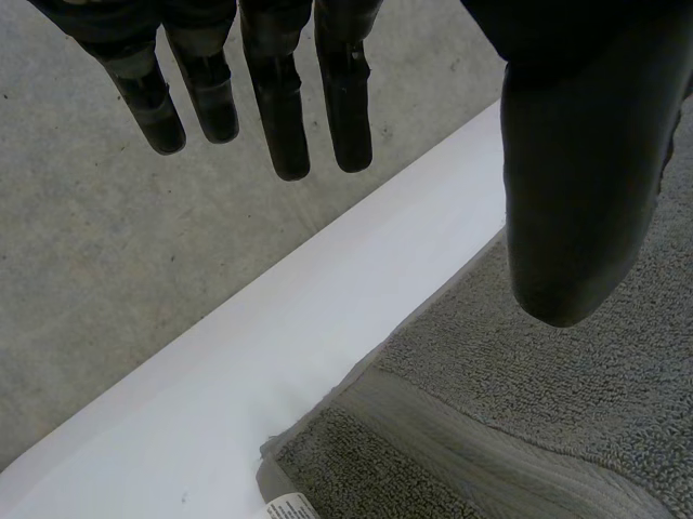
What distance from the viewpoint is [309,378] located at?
13.31 inches

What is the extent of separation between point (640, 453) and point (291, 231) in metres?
0.586

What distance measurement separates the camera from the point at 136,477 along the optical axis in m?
0.336

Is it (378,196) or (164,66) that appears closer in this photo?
(164,66)

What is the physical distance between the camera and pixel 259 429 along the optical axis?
1.020ft

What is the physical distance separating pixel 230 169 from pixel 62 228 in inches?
9.37

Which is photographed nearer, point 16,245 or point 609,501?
point 609,501

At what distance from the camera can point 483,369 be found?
0.250m

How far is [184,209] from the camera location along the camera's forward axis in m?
0.622

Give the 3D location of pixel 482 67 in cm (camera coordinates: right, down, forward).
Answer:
(27.0, -39.2, 84.5)

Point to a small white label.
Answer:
(287, 506)

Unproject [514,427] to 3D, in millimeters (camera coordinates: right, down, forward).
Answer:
(82, 81, 207)

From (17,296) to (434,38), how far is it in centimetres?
78.6

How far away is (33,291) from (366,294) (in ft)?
1.474

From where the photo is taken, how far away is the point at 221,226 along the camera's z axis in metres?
0.649

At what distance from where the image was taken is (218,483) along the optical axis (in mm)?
282

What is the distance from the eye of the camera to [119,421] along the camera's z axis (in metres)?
0.451

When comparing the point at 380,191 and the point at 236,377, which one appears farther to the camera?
the point at 380,191
